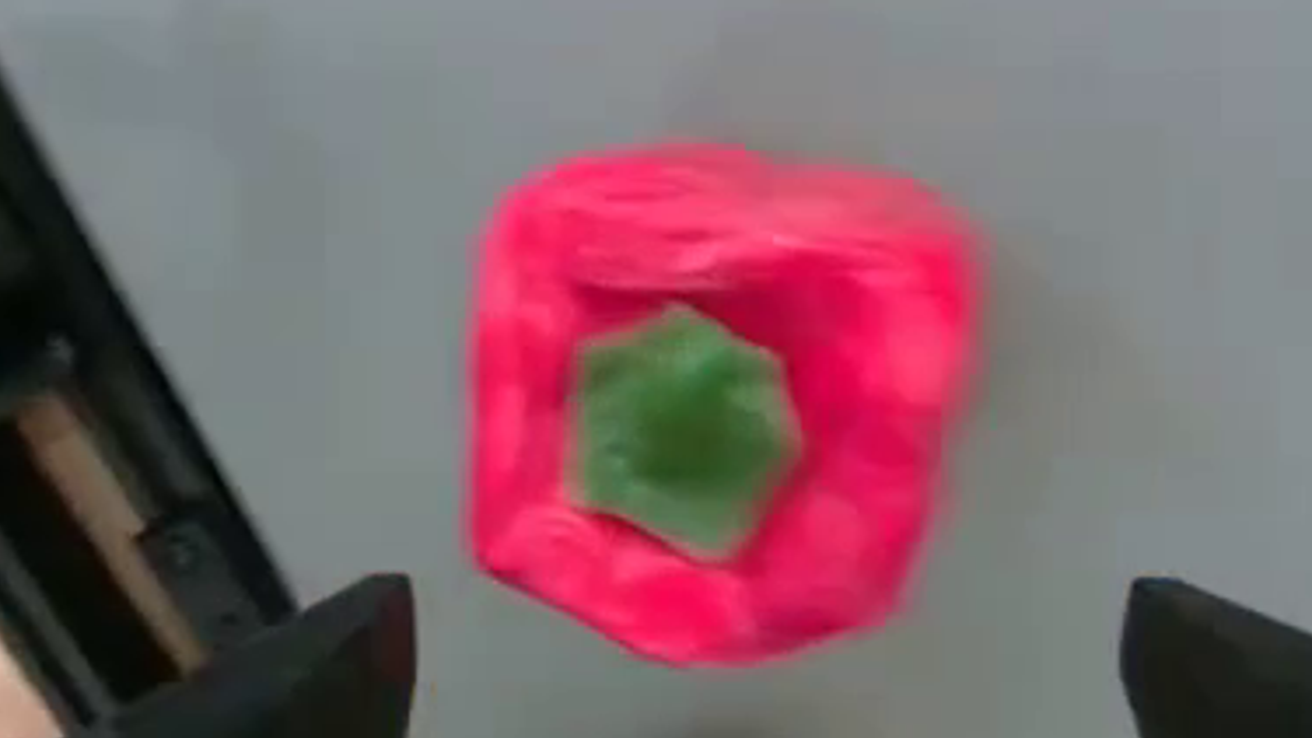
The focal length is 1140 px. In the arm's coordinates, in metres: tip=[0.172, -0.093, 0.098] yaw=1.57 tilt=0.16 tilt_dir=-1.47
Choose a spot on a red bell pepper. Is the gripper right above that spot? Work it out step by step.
Red bell pepper: pixel (715, 400)
Spot straight below the gripper: (795, 495)
Gap right in the picture ≈ -0.010 m
Gap up in the picture ≈ 0.010 m
Picture right, in the arm's axes = (cos(yaw), sin(yaw)) = (cos(1.57), sin(1.57)) = (0.001, 1.000)
Picture up, in the arm's axes = (-sin(yaw), cos(yaw)) = (-1.000, 0.001)
Move = gap right × picture right + gap up × picture up = -0.010 × (0.001, 1.000) + 0.010 × (-1.000, 0.001) = (-0.010, -0.010) m
Target = tip + move = (0.172, -0.093) + (-0.010, -0.010) = (0.162, -0.103) m
Length of the move = √((-0.010)² + (-0.010)²) = 0.014 m
Lined up (within 0.02 m)? 0.014 < 0.02, so yes
